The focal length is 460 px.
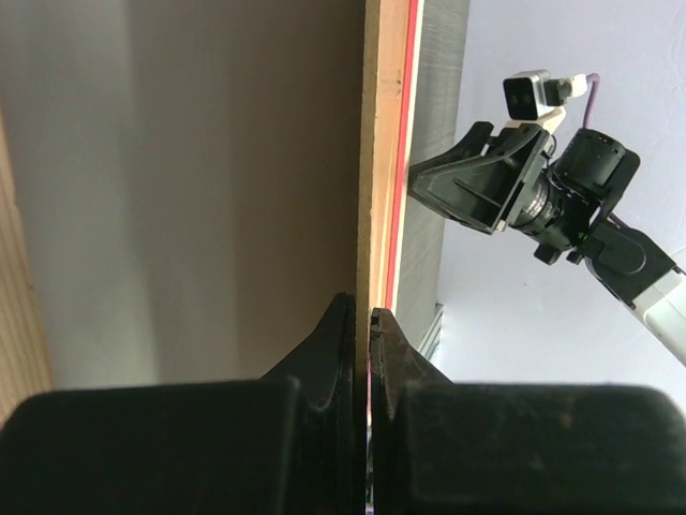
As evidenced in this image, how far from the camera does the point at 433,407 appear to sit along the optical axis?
3.8 centimetres

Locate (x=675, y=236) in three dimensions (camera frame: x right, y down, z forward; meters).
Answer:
(0.470, -0.030, 0.617)

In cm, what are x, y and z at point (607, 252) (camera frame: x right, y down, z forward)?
(26.7, -0.5, 44.7)

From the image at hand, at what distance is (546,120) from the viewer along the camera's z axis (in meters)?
0.422

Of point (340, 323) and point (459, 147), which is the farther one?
point (459, 147)

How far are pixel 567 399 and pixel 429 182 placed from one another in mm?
369

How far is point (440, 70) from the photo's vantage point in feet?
1.713

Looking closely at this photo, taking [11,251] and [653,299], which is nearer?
[11,251]

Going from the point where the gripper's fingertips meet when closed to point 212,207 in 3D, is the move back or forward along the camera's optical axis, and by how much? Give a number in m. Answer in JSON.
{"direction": "forward", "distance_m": 0.053}

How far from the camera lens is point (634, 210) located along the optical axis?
0.628 metres

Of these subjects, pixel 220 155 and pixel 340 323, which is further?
pixel 220 155

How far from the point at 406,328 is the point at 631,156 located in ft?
1.041

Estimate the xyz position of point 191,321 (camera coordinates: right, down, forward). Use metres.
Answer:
(-0.065, 0.027, 0.203)

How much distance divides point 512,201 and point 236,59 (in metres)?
0.287

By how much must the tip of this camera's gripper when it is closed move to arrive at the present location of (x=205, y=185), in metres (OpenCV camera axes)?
(-0.065, -0.049, 0.047)

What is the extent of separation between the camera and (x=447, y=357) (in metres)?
0.835

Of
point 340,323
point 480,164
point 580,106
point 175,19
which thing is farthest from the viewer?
point 580,106

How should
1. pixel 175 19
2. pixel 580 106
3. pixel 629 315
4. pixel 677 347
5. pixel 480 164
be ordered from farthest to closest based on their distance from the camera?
pixel 629 315, pixel 580 106, pixel 677 347, pixel 480 164, pixel 175 19

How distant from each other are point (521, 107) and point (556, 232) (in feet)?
0.434

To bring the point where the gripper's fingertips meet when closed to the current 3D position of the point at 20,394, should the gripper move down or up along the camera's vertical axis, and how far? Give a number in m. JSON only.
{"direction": "down", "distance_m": 0.020}

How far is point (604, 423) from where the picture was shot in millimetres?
32

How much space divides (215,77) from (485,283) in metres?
0.647

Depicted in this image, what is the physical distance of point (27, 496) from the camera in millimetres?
31

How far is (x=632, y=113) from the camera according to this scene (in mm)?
592

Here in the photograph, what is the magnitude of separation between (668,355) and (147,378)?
2.488ft

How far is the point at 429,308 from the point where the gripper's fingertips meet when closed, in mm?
570

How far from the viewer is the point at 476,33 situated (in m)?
0.631
